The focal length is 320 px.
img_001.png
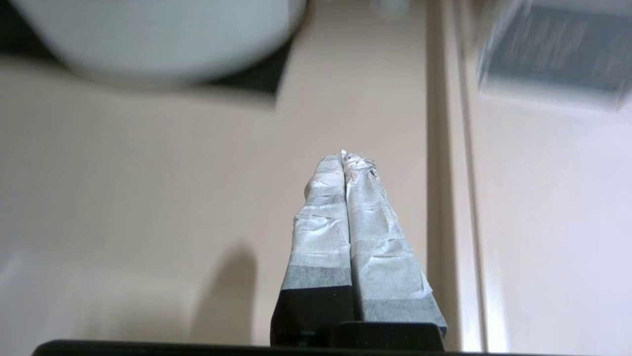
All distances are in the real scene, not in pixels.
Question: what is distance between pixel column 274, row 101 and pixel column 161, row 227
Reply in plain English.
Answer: Roughly 174 mm in a straight line.

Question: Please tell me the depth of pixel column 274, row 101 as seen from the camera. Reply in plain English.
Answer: Looks like 352 mm.

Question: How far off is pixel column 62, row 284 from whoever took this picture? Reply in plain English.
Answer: Close to 248 mm.

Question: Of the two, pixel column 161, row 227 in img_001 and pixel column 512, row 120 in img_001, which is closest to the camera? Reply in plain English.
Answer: Pixel column 161, row 227 in img_001, it seems.

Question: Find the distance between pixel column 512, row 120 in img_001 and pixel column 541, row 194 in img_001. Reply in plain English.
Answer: Around 83 mm.

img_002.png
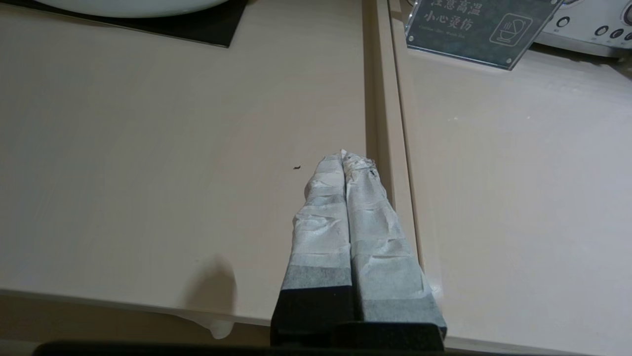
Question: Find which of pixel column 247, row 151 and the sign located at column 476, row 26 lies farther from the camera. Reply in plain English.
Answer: I'd go with the sign located at column 476, row 26.

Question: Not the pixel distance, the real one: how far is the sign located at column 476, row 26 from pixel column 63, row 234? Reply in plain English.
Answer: approx 447 mm

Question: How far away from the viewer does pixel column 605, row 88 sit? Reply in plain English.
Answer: 411 mm or so.

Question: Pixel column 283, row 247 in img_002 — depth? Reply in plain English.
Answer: I'd say 235 mm.

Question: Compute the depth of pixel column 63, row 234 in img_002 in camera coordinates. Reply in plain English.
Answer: It's 216 mm away.

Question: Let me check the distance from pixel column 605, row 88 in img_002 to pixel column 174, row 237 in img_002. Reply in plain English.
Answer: Estimated: 541 mm.

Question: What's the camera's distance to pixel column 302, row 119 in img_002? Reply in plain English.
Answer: It's about 309 mm away.

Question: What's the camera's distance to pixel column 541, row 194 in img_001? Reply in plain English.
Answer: Somewhere near 289 mm.

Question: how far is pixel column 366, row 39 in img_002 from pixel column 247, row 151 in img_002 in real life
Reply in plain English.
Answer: Looks like 229 mm.

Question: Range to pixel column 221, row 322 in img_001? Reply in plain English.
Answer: Somewhere near 237 mm.

